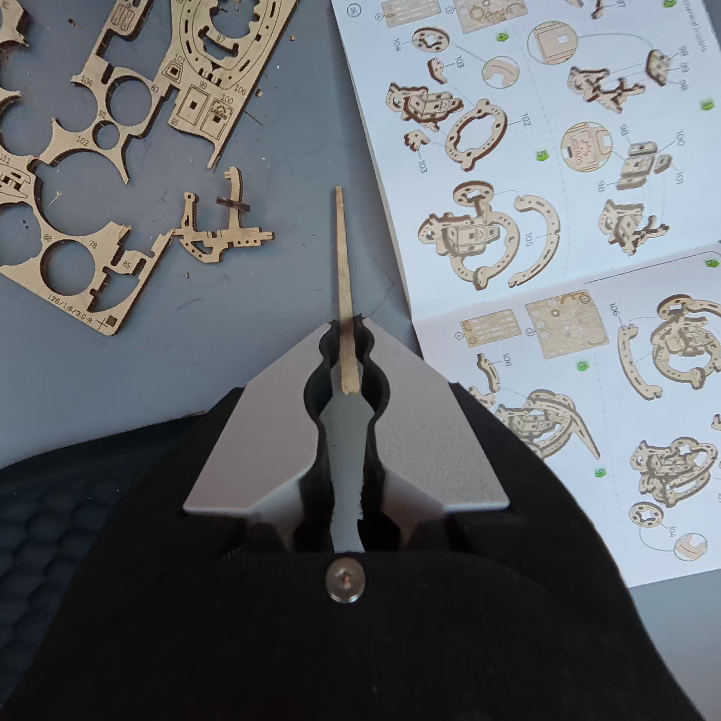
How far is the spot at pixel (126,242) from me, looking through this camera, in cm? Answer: 15.3
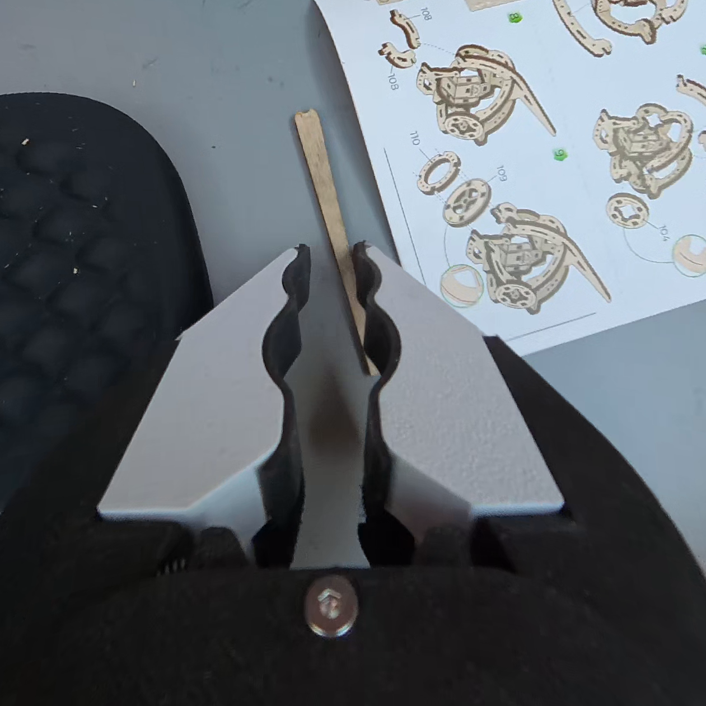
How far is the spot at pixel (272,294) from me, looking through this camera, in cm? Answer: 10.8
